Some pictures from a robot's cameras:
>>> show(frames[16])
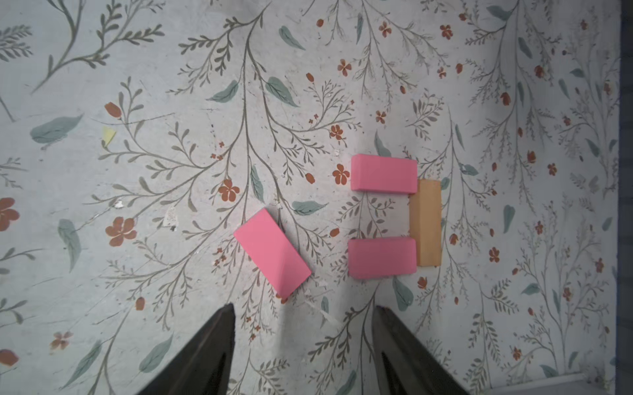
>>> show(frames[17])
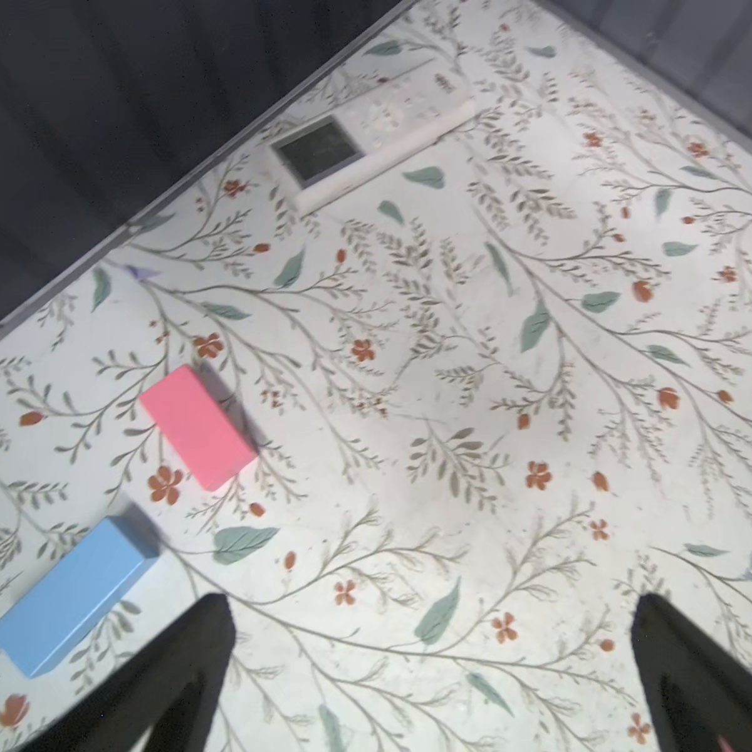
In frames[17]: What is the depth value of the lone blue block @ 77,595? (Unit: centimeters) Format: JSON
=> {"answer_cm": 19.3}
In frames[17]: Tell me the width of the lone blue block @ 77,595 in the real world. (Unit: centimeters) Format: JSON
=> {"answer_cm": 3.2}
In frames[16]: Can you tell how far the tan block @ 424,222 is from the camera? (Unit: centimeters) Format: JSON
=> {"answer_cm": 20.6}
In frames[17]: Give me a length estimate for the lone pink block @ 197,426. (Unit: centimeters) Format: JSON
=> {"answer_cm": 6.3}
